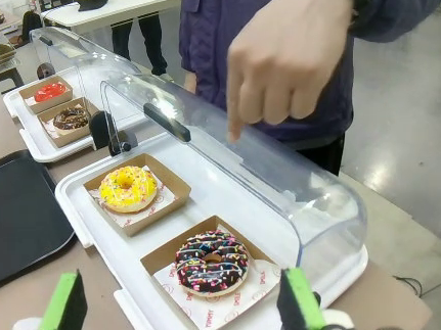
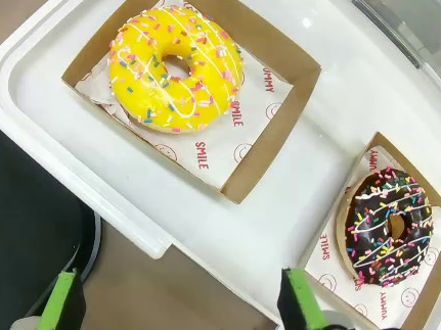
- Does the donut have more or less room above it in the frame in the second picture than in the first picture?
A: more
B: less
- B
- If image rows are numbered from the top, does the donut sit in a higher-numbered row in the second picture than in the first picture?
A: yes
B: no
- B
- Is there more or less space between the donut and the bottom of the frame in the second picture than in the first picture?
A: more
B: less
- A
